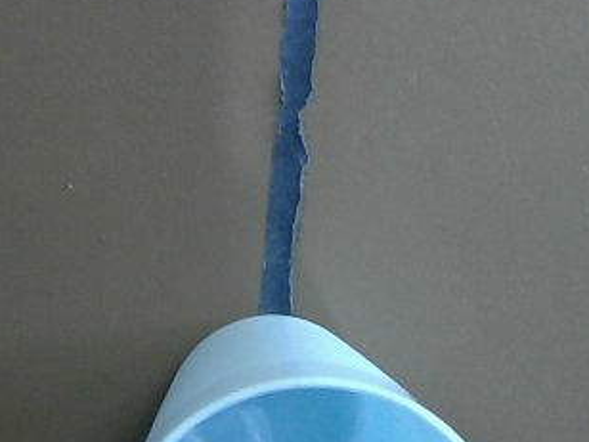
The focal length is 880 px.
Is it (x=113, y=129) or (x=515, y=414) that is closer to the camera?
(x=113, y=129)

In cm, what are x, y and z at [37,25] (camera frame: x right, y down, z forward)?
(-6.8, -5.2, 22.8)

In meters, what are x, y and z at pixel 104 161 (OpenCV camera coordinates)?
(-0.052, -0.016, 0.236)

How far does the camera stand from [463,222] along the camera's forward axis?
0.823ft

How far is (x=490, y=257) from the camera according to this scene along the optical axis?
9.98 inches

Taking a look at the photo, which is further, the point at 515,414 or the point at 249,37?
the point at 515,414

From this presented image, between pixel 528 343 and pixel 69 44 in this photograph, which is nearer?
pixel 69 44

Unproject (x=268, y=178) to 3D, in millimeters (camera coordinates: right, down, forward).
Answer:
(-7, -12, 242)

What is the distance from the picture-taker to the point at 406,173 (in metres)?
0.247

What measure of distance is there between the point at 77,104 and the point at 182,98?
1.12 inches

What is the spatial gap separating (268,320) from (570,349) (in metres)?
0.087

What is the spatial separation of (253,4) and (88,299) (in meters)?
0.092

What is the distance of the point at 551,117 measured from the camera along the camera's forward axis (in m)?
0.249

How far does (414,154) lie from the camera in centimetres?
24.6

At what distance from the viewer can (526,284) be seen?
25.6 centimetres

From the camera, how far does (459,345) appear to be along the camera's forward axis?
0.842 ft

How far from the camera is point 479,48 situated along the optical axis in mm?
243

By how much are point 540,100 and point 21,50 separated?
142 millimetres

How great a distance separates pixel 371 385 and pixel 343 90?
0.316 ft

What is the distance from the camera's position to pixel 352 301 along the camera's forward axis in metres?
0.251

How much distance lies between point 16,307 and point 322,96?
0.334 ft
